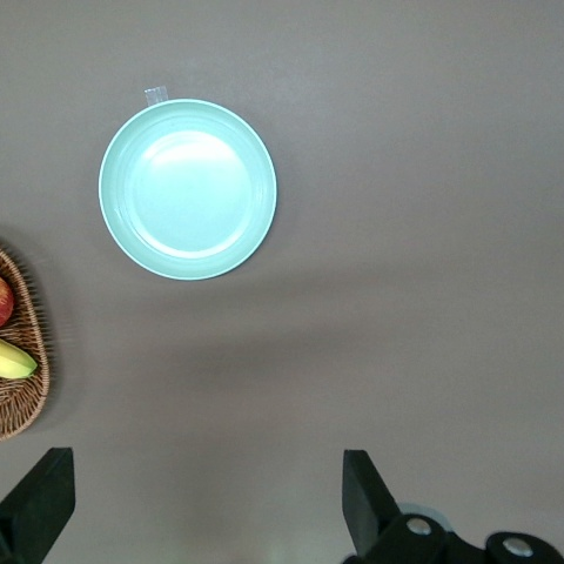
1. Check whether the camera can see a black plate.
Nope
2. Where in the image do you see a plate, and how far from the camera (in centimetres)?
column 189, row 188, 52.0 centimeters
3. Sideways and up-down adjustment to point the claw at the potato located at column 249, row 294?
No potato in view, so I can't say.
